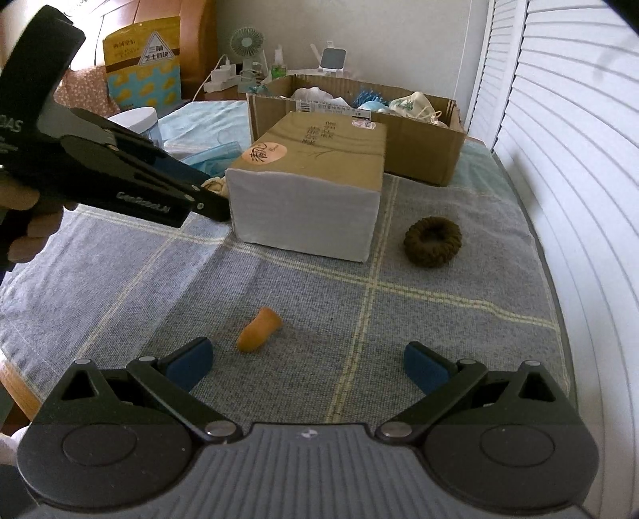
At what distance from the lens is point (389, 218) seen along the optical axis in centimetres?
23.4

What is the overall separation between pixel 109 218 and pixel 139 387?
0.787 feet

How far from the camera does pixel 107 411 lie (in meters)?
0.05

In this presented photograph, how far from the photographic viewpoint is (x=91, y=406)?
5.2 cm

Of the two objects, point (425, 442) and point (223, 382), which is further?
point (223, 382)

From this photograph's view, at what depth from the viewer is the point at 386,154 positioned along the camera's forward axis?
0.27m

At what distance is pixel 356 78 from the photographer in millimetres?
832

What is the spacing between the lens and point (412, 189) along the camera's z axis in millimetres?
268

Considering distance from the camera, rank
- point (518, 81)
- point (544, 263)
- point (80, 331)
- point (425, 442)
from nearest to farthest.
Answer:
point (425, 442), point (80, 331), point (544, 263), point (518, 81)

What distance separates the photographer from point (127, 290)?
181 millimetres

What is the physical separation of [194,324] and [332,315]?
8.2 cm

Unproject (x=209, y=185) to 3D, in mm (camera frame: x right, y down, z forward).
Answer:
(-79, -70, 219)

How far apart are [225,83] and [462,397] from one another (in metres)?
1.00

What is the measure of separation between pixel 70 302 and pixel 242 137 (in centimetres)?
29.0

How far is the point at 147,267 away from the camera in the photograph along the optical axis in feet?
0.64

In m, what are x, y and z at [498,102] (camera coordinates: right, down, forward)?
(0.341, -0.309, 0.388)

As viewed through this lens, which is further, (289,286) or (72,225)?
(72,225)

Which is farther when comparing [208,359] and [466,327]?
[466,327]

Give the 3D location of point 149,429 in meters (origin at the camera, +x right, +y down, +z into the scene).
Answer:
(-0.033, 0.033, 0.050)

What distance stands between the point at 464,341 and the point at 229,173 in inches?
6.91

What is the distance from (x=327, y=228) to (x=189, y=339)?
10.6cm

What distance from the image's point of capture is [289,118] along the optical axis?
0.24m

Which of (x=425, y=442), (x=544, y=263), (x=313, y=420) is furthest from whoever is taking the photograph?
(x=544, y=263)
